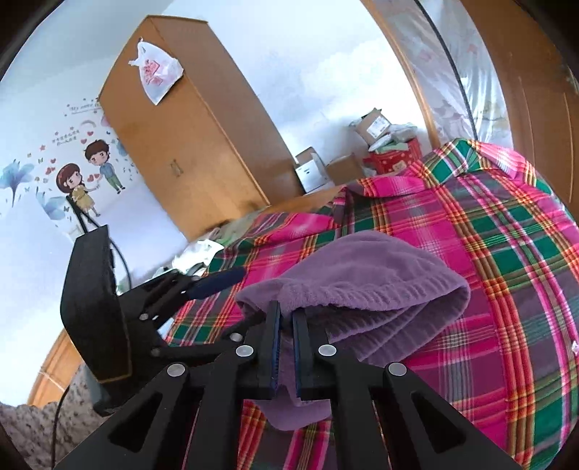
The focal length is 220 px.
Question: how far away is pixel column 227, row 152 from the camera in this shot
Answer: 1.023 meters

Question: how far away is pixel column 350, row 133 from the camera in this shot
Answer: 1.279 meters

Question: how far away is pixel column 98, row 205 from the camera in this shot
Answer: 1.031 meters

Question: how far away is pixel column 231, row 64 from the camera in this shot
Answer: 1.085 meters

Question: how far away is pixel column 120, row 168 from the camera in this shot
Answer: 1.173 meters

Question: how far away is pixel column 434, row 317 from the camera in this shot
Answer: 0.142 meters

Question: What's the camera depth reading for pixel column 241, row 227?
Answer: 1.115 meters

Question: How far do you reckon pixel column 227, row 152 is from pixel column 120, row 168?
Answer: 0.896 meters

